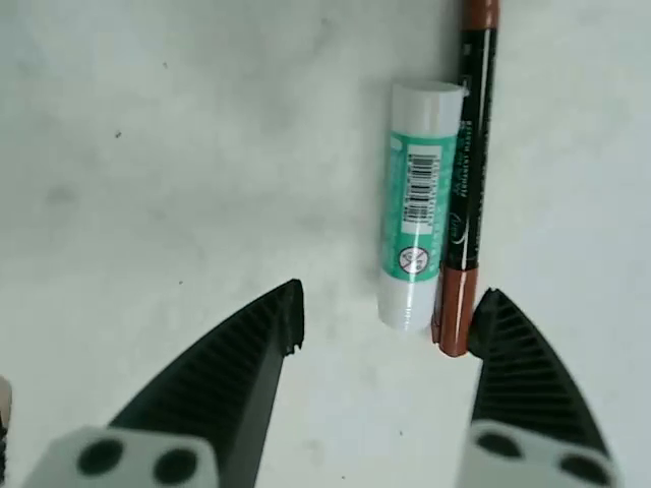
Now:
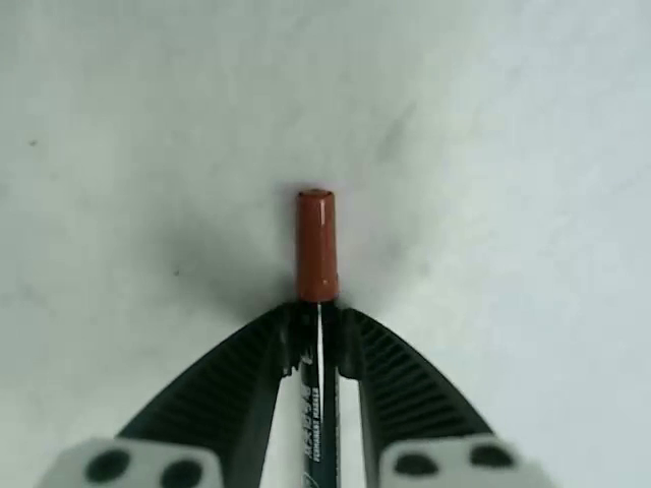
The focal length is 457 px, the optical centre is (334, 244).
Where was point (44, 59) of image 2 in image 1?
out of view
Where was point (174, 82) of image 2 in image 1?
out of view
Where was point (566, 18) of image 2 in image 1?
out of view
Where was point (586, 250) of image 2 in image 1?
out of view
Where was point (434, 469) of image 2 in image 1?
on the gripper
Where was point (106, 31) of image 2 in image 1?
out of view
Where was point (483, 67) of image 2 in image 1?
out of view
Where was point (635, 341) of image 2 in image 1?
out of view
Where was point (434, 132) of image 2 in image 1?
out of view
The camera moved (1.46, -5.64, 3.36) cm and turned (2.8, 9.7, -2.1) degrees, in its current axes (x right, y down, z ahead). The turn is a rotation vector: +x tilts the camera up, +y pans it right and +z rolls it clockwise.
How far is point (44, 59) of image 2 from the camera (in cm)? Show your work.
Same point in image 1: out of view, so can't triangulate
Estimated depth ~ 10.6 cm
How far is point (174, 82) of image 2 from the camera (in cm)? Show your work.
Same point in image 1: out of view, so can't triangulate
Estimated depth ~ 11.1 cm
